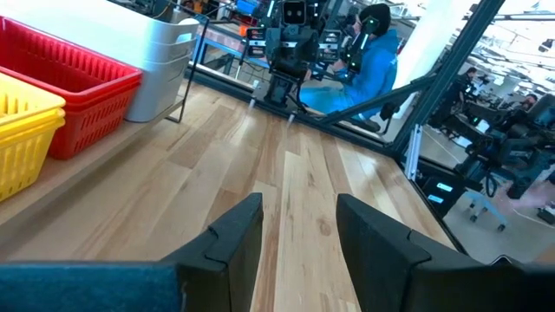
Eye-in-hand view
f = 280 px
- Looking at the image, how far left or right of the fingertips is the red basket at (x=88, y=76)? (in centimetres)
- left by 23.5 cm
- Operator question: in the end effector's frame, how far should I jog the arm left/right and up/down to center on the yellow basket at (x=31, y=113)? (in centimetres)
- left by 16.7 cm and up by 2.2 cm
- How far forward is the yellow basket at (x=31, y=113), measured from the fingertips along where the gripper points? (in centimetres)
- 7.8 cm
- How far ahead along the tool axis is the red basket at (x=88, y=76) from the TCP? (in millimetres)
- 241 mm
